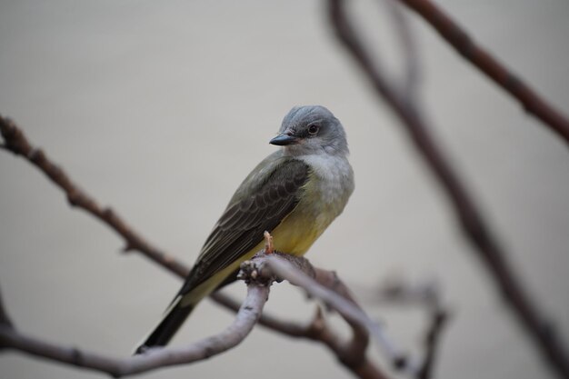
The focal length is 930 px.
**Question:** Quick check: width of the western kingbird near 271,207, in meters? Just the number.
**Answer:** 0.05

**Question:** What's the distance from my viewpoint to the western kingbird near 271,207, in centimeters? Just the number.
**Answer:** 54

